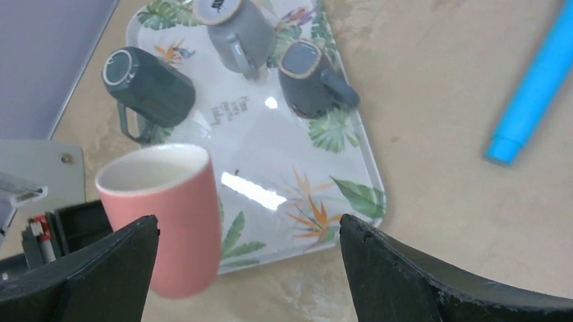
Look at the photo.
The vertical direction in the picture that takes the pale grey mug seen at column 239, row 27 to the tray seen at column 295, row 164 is down.
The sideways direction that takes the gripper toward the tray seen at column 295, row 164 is right.
